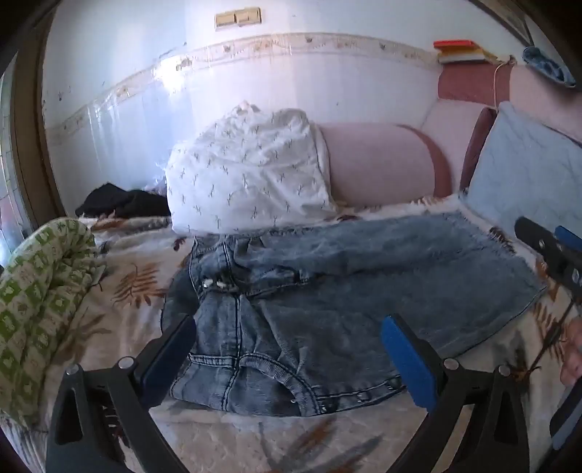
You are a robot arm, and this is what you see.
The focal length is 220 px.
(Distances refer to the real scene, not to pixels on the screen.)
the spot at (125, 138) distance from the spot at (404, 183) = 112.8 centimetres
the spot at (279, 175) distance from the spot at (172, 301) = 37.1 centimetres
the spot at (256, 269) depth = 36.1 centimetres
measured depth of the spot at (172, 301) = 29.8 centimetres
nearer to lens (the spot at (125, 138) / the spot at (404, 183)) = The spot at (404, 183)
